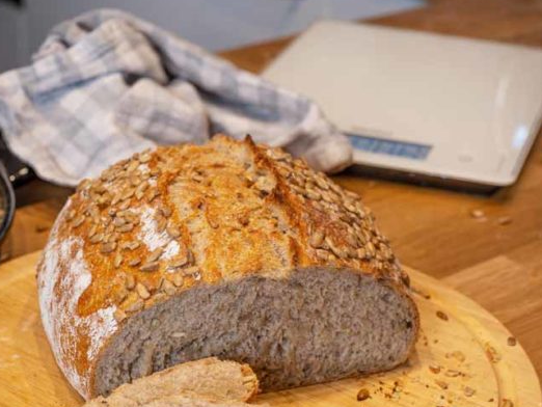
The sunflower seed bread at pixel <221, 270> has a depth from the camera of 83.0 cm.
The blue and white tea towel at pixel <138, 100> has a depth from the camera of 106.1 cm.
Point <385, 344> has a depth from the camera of 87.8 cm.
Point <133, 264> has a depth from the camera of 83.6 cm.
